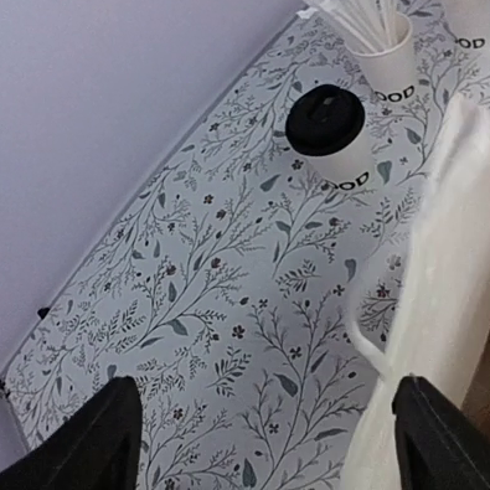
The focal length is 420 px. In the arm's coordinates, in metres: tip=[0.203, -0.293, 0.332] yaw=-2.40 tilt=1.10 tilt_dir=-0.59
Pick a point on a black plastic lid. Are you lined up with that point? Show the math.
Black plastic lid: at (326, 118)
Going straight down, the gripper lands at: (415, 422)
Gap right in the picture ~ -0.033 m
Gap up in the picture ~ 0.292 m
Picture right, in the arm's axes = (cos(yaw), sin(yaw)) = (cos(-2.40), sin(-2.40)) = (-0.737, -0.675)
Picture up, in the arm's axes = (-sin(yaw), cos(yaw)) = (0.675, -0.737)
Move = gap right * picture right + gap up * picture up = -0.033 * (-0.737, -0.675) + 0.292 * (0.675, -0.737) = (0.221, -0.193) m
New position = tip + move = (0.203, -0.293) + (0.221, -0.193) = (0.424, -0.486) m
Distance to move = sqrt(0.221**2 + (-0.193)**2) = 0.293 m
Lined up (within 0.02 m)? 0.293 >= 0.02, so no
